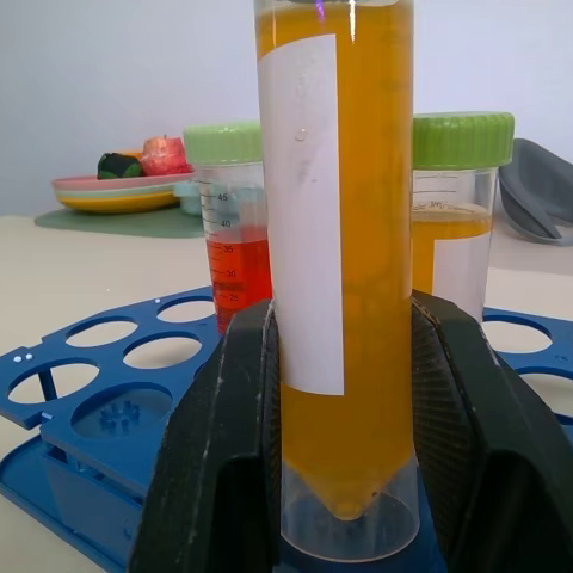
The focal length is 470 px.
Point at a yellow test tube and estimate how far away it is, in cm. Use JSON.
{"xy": [333, 59], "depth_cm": 7.0}
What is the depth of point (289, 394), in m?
0.087
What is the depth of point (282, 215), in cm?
8.1
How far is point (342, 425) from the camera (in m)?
0.086
